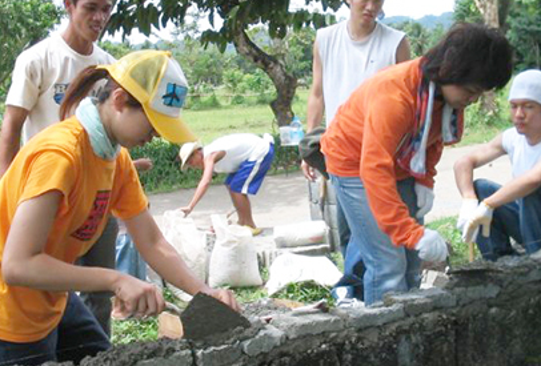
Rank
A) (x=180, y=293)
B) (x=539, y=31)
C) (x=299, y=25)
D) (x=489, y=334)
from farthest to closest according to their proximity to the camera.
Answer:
(x=539, y=31), (x=299, y=25), (x=180, y=293), (x=489, y=334)

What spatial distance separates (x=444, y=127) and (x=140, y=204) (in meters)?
1.27

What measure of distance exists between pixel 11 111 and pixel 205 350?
1.75m

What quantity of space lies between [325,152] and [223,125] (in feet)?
47.9

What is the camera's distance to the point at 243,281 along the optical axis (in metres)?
5.02

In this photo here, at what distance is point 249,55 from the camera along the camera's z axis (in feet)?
30.4

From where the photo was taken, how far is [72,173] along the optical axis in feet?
6.57

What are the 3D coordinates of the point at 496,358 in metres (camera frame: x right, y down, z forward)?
(0.80, 0.62, 2.75)

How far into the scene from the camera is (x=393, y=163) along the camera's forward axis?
2925 mm

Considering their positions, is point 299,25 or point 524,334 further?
point 299,25

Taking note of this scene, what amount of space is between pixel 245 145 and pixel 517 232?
9.98ft

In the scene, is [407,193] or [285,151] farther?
[285,151]

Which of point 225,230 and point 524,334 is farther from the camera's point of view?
point 225,230

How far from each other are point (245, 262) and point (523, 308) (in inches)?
95.5

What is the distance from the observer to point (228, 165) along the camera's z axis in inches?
254

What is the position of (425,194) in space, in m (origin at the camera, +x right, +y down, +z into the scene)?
(0.66, 0.05, 3.26)

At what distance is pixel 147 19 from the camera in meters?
8.06

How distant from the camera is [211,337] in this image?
220 cm

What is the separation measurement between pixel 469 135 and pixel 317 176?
904cm

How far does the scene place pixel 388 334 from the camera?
247cm

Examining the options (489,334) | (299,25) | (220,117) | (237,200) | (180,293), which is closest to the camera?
(489,334)

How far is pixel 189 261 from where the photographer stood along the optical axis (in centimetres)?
503

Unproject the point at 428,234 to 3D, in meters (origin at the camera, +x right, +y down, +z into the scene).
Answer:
(0.59, 0.19, 2.88)
